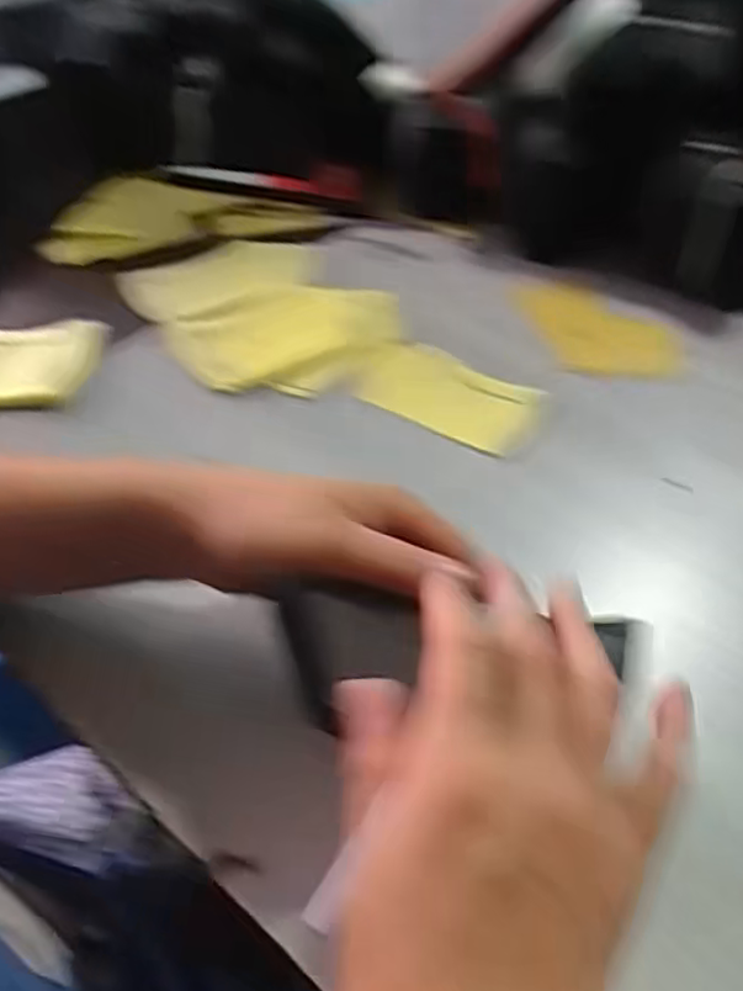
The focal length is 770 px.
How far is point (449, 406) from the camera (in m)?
0.517
